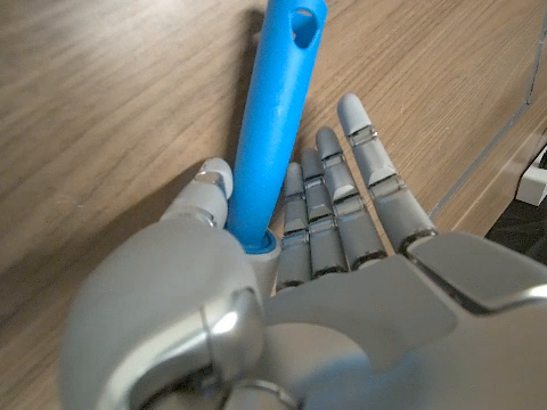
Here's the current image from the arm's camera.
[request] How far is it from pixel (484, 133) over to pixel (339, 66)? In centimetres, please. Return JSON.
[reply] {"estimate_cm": 21.3}
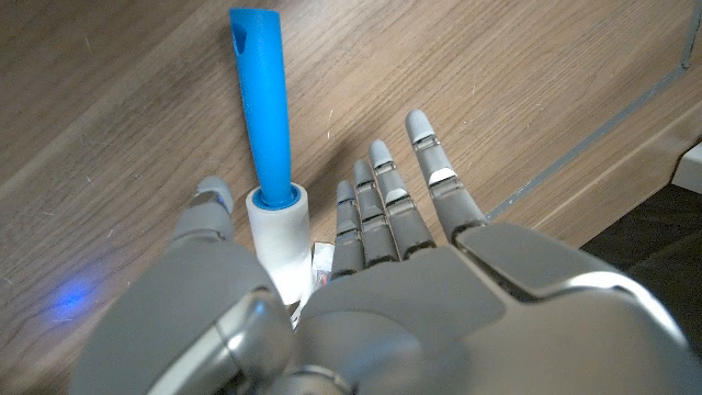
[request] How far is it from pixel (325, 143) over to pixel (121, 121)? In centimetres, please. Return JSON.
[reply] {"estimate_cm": 14.4}
